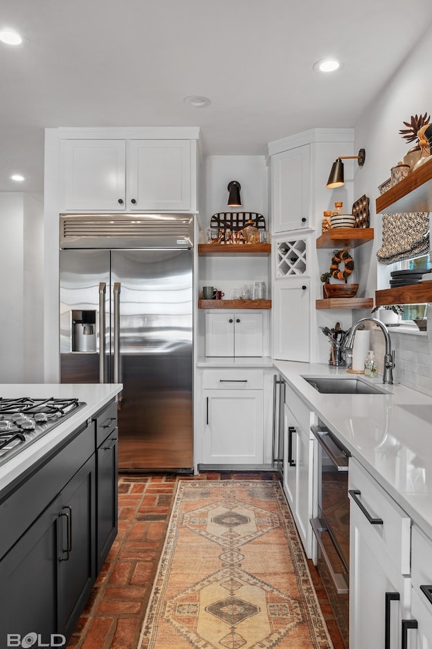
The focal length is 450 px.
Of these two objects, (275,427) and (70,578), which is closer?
(70,578)

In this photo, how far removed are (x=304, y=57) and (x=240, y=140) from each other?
50.7 inches

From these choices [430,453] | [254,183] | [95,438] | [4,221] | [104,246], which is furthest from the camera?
[4,221]

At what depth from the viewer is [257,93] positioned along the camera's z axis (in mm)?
3004

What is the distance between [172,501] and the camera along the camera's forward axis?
10.2ft

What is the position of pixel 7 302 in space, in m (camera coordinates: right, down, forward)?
(-2.68, -0.28, 5.81)

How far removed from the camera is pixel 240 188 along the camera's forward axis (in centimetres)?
423

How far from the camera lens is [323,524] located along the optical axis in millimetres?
1962

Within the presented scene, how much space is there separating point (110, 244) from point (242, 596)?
2575 millimetres

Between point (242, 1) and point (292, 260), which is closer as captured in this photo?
point (242, 1)

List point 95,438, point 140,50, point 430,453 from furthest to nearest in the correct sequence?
point 140,50 → point 95,438 → point 430,453

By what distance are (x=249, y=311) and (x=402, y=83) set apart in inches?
84.5

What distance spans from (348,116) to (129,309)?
2190mm

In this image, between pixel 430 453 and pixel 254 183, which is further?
pixel 254 183

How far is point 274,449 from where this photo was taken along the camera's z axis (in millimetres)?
3635

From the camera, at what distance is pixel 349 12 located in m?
2.19

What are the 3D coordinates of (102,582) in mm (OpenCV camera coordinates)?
(-540, 1222, 2142)

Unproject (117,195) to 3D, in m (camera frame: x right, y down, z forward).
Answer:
(-0.78, -1.02, 3.58)

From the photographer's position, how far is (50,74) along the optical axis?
9.14 feet

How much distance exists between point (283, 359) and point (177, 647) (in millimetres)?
2411

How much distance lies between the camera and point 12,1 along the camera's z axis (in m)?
2.14

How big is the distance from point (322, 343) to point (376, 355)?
1.92 ft

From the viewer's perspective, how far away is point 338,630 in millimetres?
1782
